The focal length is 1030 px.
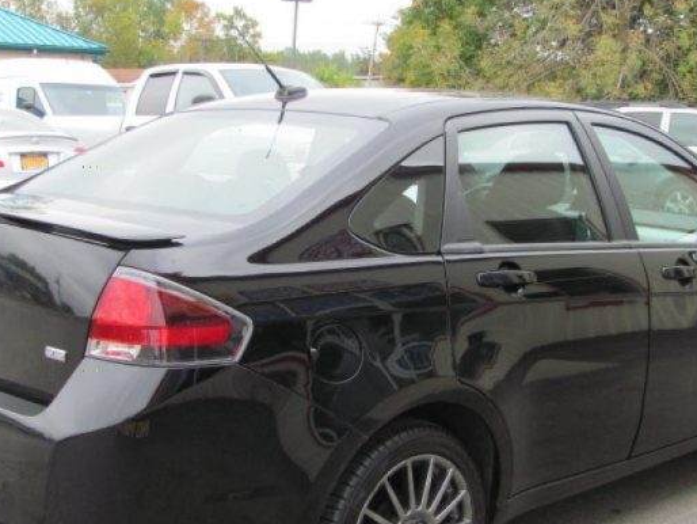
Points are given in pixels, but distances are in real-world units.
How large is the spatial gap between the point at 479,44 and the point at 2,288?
93.6 ft

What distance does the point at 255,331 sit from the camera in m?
2.81

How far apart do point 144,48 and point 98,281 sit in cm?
7565

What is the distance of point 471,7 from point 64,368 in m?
29.9

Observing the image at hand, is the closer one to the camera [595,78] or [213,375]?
[213,375]

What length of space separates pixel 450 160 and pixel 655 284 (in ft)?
3.57

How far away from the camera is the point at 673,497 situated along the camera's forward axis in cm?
468

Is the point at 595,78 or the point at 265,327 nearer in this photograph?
the point at 265,327

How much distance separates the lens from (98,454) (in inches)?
105

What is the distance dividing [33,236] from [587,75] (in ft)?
77.8

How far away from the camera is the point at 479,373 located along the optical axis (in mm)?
3344

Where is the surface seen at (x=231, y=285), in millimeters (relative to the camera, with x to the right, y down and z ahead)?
(-323, 66, 2829)

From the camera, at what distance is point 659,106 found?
17539 mm

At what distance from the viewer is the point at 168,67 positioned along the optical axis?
1411cm

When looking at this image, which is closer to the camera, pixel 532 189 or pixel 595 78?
pixel 532 189

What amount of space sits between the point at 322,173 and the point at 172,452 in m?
1.04

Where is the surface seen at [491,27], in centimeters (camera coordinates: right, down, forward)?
(389, -635, 2820)

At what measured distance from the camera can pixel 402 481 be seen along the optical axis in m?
3.20

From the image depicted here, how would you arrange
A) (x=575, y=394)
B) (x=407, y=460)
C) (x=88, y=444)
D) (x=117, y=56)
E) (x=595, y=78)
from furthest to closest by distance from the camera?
(x=117, y=56), (x=595, y=78), (x=575, y=394), (x=407, y=460), (x=88, y=444)

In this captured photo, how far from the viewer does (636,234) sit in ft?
13.5

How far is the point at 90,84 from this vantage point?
54.4ft

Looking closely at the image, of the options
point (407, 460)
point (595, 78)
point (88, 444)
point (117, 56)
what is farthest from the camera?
point (117, 56)

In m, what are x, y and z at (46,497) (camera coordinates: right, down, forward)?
(-0.81, 0.63, 2.73)
